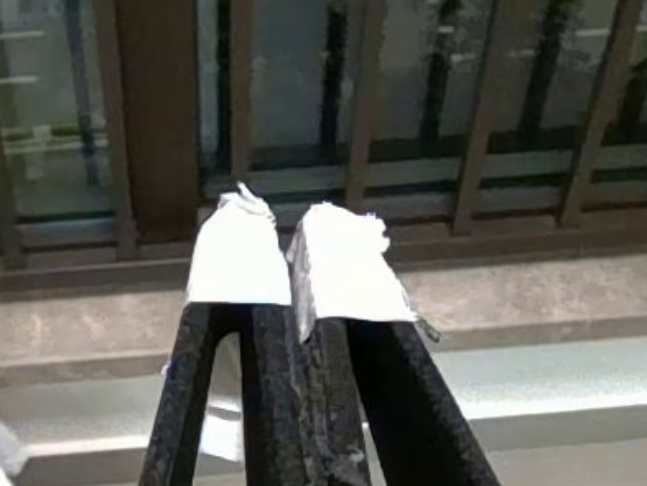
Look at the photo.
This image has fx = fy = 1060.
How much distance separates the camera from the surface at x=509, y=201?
The surface at x=509, y=201 sits 1.30 m from the camera.
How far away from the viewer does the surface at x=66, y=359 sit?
In this image, the depth of the surface at x=66, y=359 is roughly 1.21 m.
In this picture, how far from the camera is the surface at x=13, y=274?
The surface at x=13, y=274 appears at a camera distance of 1.22 m.
